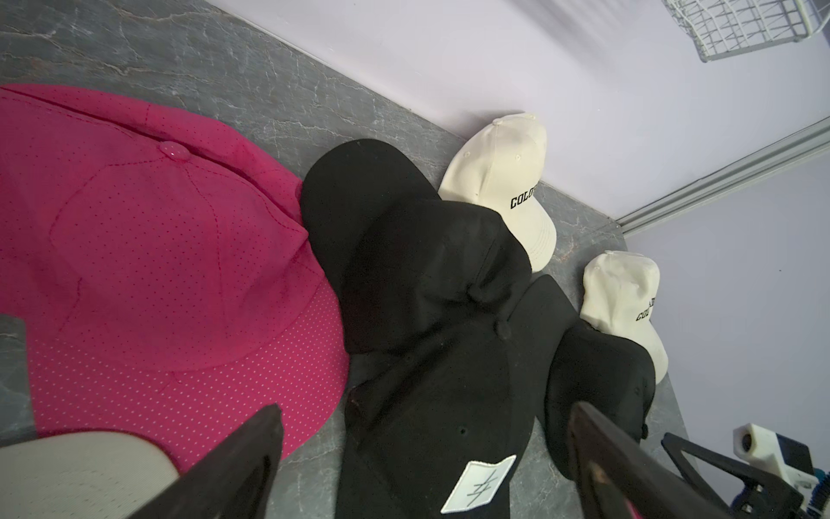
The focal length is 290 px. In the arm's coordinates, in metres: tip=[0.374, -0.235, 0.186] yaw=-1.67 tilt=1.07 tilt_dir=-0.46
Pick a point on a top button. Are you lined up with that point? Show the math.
Top button: at (171, 148)
Spot straight below the gripper: (303, 422)
Error right in the picture ≈ -0.121 m
Error up in the picture ≈ 0.148 m
Picture right, in the arm's axes = (cos(yaw), sin(yaw)) = (cos(-1.67), sin(-1.67)) = (-0.099, -0.995)
Picture up, in the arm's axes = (-sin(yaw), cos(yaw)) = (0.995, -0.099)
Move = error right · picture right + error up · picture up = -0.121 · (-0.099, -0.995) + 0.148 · (0.995, -0.099) = (0.159, 0.106) m
New position = tip + move = (0.374, -0.235) + (0.159, 0.106) = (0.533, -0.129) m
Length of the move = √(0.159² + 0.106²) = 0.191 m
Lined up (within 0.02 m)? 0.191 ≥ 0.02, so no
